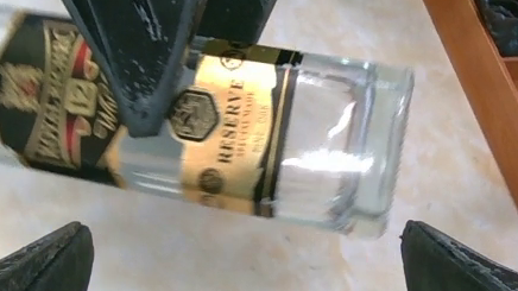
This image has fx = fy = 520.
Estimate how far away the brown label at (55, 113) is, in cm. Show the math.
Real size ≈ 6.7 cm
Edges: (28, 15), (72, 175)
Size in pixels = √((72 − 28)² + (175 − 15)²) = 166 px
Depth = focal length × real size / size in pixels = 520 × 6.7 / 166 = 21.0 cm
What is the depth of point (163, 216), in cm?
34.8
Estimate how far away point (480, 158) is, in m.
0.486
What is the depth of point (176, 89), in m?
0.185
